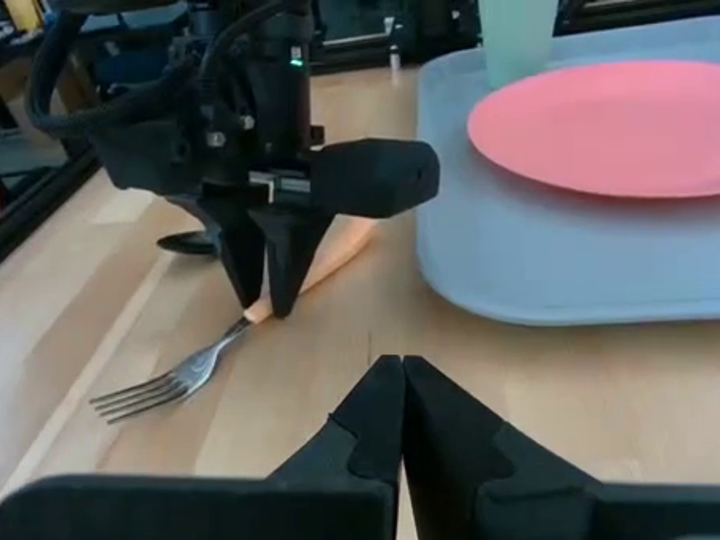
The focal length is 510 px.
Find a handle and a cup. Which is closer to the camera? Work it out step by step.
Handle: pixel (342, 244), depth ≈ 33.5 cm
Cup: pixel (508, 45), depth ≈ 49.1 cm
Comparison: 33.5 < 49.1
Answer: handle
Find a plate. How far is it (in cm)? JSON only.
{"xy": [630, 129], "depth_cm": 40.8}
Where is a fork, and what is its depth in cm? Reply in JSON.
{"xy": [170, 388], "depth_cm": 27.4}
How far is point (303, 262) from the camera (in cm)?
28.9
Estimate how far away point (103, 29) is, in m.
1.773
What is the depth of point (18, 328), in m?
0.341
